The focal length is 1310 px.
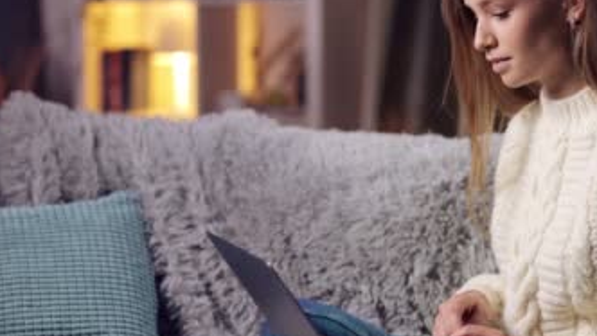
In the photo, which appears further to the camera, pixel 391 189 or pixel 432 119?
pixel 432 119

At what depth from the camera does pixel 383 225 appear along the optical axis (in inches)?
77.7

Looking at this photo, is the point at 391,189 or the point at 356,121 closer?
the point at 391,189

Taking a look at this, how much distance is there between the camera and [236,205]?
81.6 inches

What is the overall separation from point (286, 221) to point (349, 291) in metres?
0.15

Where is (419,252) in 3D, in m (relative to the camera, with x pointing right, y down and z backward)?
(0.18, 0.13, -1.95)

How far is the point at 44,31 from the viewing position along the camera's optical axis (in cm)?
469

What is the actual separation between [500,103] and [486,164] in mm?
192

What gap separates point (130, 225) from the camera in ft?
6.51

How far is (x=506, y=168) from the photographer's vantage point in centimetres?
173

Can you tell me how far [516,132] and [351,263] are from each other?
1.23 ft

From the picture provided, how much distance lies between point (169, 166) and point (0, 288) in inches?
15.0

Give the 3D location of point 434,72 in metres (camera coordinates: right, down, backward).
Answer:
(0.42, -0.29, -4.02)

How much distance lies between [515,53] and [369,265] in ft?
1.85

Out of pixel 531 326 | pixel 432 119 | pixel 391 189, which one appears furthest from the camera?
pixel 432 119

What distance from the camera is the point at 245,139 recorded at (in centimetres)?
213

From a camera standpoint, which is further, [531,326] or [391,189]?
[391,189]

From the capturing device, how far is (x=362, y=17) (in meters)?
4.40

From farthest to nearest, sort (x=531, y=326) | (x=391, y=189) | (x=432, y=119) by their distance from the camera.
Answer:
(x=432, y=119) → (x=391, y=189) → (x=531, y=326)

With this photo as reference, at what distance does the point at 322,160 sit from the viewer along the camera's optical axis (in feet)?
6.81

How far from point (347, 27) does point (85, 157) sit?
2.30 metres

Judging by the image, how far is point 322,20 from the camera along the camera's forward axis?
4081mm

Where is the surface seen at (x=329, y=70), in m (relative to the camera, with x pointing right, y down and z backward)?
(0.10, -0.31, -4.17)
